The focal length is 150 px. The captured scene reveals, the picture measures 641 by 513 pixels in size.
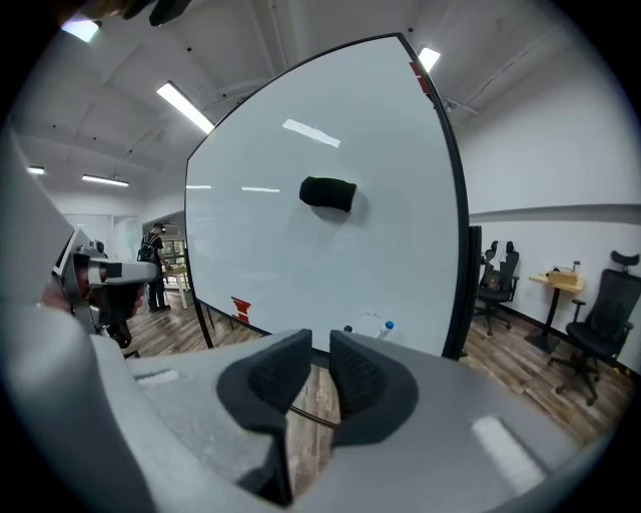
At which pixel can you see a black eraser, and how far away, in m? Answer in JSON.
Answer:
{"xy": [328, 193], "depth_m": 0.277}

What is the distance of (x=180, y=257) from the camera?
8.774 ft

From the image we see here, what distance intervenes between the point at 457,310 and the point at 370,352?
0.919ft

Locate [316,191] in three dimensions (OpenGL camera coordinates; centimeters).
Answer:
(-1.0, 12.6, -28.5)

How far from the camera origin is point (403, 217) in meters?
0.257

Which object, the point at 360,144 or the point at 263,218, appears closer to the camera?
the point at 360,144

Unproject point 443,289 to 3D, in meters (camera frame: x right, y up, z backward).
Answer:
(0.229, -0.064, -0.237)

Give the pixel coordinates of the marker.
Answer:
(390,325)

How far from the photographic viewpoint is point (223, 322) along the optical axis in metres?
2.141

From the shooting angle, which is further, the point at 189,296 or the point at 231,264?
the point at 189,296

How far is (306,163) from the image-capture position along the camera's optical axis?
0.328 metres

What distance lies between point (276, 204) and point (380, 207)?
0.261 metres

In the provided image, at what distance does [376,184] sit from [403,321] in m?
0.282

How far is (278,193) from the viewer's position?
1.237 feet

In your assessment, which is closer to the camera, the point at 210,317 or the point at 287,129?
the point at 287,129

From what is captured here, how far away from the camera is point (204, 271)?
65.8cm

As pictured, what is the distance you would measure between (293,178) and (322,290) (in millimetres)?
282

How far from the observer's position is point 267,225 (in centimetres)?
40.8

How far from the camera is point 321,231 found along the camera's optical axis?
1.104ft
